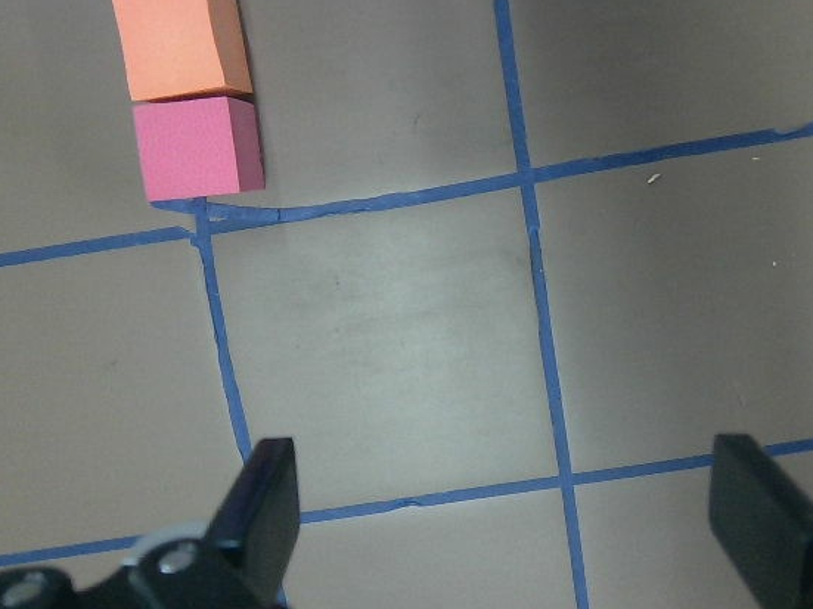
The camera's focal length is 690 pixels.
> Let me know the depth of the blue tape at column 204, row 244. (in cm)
Looks like 50.3 cm.
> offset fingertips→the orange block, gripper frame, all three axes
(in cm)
That's 18.3 cm left, 13.1 cm up and 28.7 cm forward.
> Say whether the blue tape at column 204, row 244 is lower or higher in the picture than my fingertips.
In the picture, the blue tape at column 204, row 244 appears higher than the fingertips.
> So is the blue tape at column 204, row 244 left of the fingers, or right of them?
Left, judging by the image.
